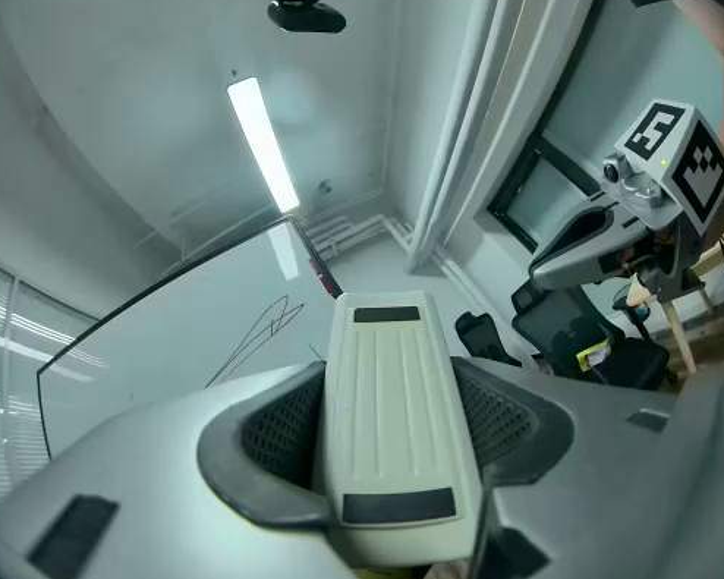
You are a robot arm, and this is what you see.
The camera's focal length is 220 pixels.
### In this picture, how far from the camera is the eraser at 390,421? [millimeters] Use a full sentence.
The distance from the camera to the eraser at 390,421 is 88 mm.

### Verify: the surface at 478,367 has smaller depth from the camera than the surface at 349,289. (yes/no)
Yes.

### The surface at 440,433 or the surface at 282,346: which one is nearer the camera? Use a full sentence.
Of the surface at 440,433 and the surface at 282,346, the lower depth value goes to the surface at 440,433.

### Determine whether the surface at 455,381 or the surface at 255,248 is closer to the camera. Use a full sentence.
Of the surface at 255,248 and the surface at 455,381, the one nearer the lens is the surface at 455,381.

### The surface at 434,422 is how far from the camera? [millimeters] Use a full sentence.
Looking through the camera, the surface at 434,422 is about 84 mm away.

